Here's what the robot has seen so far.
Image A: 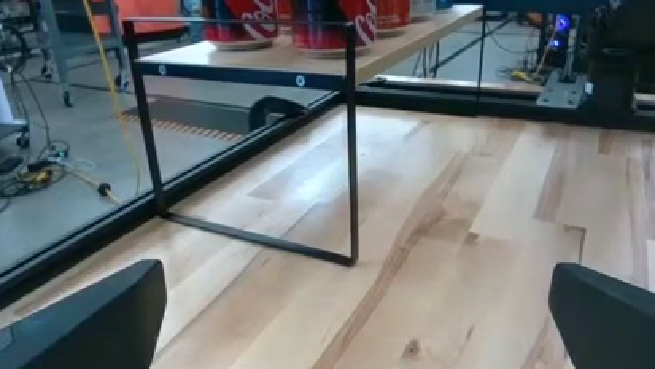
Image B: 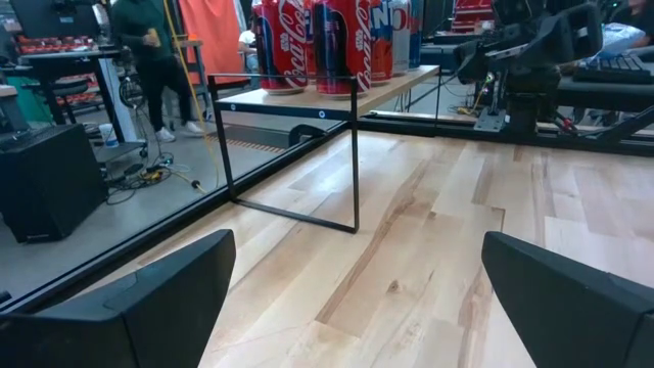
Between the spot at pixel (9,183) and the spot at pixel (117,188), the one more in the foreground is the spot at pixel (9,183).
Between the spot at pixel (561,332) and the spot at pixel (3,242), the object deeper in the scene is the spot at pixel (3,242).
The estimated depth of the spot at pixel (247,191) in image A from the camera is 0.531 metres.
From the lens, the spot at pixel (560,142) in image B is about 0.608 metres away.
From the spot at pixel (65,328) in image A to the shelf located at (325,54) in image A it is 0.352 metres.
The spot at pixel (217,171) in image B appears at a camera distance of 2.856 metres.
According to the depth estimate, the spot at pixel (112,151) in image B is 3.065 metres from the camera.
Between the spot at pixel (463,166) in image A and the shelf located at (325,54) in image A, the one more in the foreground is the shelf located at (325,54) in image A.
